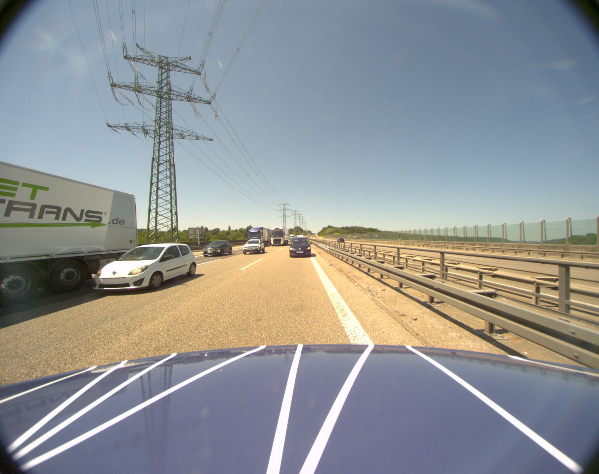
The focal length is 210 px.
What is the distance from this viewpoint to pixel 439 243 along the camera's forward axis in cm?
3672

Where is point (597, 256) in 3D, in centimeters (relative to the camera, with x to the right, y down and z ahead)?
(2290, 130, 1622)

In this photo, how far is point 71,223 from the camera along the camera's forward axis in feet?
21.9

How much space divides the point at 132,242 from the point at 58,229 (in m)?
2.58

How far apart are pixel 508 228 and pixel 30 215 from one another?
3705cm

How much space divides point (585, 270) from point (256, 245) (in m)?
22.9

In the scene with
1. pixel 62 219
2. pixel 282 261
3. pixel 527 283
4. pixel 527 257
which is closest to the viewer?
pixel 527 283

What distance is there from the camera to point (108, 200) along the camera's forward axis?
8111 millimetres

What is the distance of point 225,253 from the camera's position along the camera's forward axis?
21559 mm

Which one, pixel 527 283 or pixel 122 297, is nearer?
pixel 527 283

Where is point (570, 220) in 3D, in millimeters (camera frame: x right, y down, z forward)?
(24539, -1694, 19111)

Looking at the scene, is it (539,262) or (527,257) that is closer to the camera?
(539,262)

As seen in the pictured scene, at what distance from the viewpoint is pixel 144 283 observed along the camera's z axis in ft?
20.9

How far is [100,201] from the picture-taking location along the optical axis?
7.80 meters

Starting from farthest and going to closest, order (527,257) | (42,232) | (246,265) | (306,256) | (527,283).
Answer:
(527,257) → (306,256) → (246,265) → (42,232) → (527,283)

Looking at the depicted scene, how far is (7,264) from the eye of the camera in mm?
5267

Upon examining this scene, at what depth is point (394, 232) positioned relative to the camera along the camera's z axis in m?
55.1

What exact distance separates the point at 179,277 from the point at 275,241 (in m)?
33.8

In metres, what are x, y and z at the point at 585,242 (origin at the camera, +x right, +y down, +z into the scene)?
(24.38, 0.29, 18.01)

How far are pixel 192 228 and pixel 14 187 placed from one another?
98.2ft

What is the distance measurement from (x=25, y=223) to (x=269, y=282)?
6897 millimetres

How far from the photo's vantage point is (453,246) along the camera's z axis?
3181 centimetres

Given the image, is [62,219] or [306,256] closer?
[62,219]
